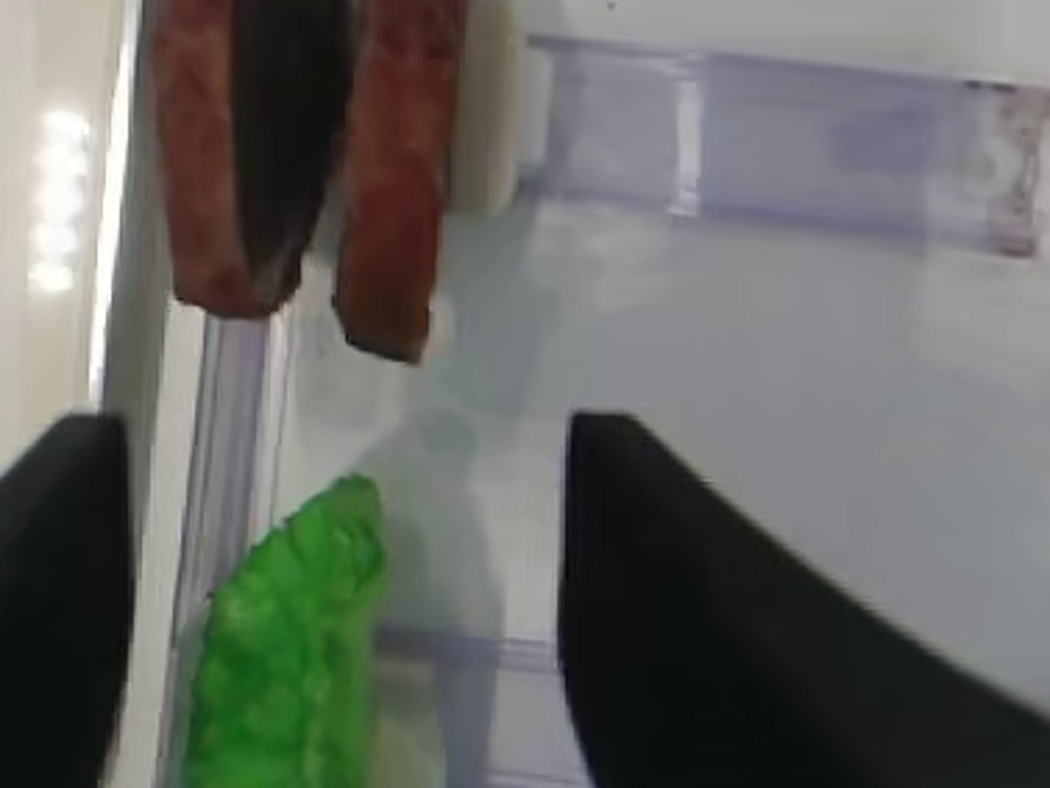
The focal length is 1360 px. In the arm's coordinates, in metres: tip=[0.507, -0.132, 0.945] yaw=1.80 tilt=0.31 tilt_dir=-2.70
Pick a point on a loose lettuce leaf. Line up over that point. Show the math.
Loose lettuce leaf: at (288, 716)
Where the gripper would land: (378, 350)
Offset right in the picture ≈ -0.020 m
Offset up in the picture ≈ -0.087 m
Picture right, in the arm's axes = (cos(yaw), sin(yaw)) = (cos(1.80), sin(1.80)) = (-0.227, 0.974)
Picture up, in the arm's axes = (-sin(yaw), cos(yaw)) = (-0.974, -0.227)
Move = offset right × picture right + offset up × picture up = -0.020 × (-0.227, 0.974) + (-0.087) × (-0.974, -0.227) = (0.089, 0.000) m
Goal = tip + move = (0.507, -0.132) + (0.089, 0.000) = (0.596, -0.132) m
Length of the move = √(0.089² + 0.000²) = 0.089 m
Lined up before the move (within 0.02 m)? 0.089 ≥ 0.02, so no
